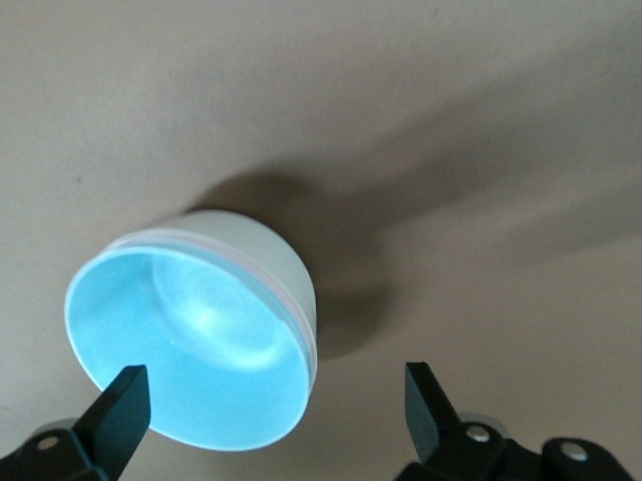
sideways and up-down end effector shift to the blue cup at (281, 284):
Right by 0 inches / up by 1 inch
the white bowl at (242, 243) lateral side vs the fingertips:
Left
